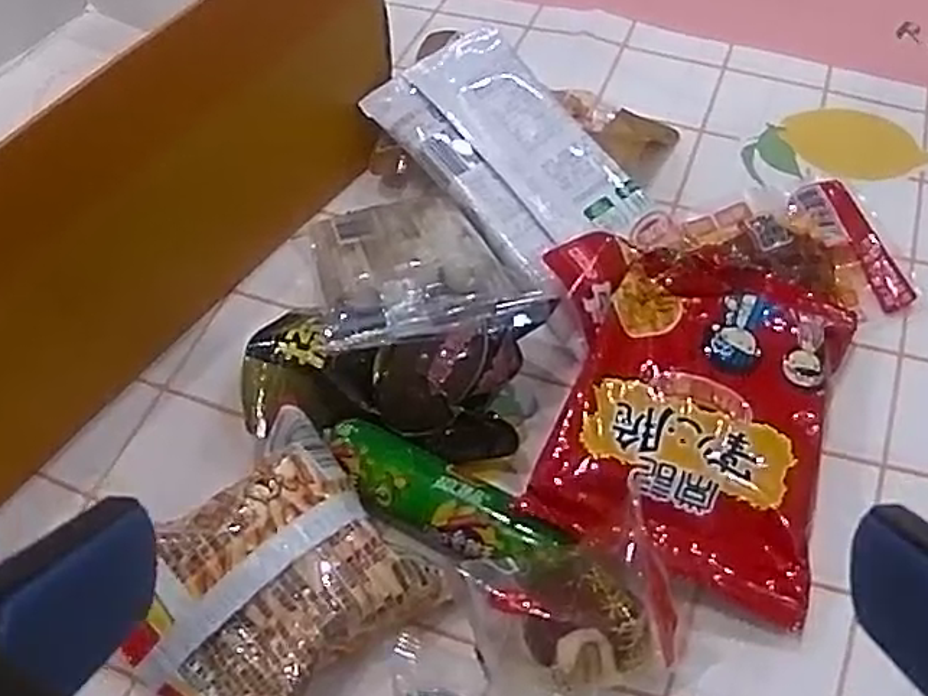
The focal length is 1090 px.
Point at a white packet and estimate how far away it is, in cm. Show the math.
Position in the image: (511, 135)
Edges: (495, 171), (564, 108)
Span in the image = √((564 − 495)² + (171 − 108)²) = 93 px
Real span ≈ 3.6 cm
Depth = focal length × real span ÷ span in the image = 1090 × 3.6 ÷ 93 = 42.2 cm
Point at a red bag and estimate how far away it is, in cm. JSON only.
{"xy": [706, 438], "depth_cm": 31.1}
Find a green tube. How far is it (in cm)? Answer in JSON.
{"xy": [446, 496], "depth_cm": 30.3}
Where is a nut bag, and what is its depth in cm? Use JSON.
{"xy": [280, 582], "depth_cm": 26.5}
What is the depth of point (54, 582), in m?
0.105
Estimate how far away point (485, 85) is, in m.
0.410
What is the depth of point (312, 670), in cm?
26.4
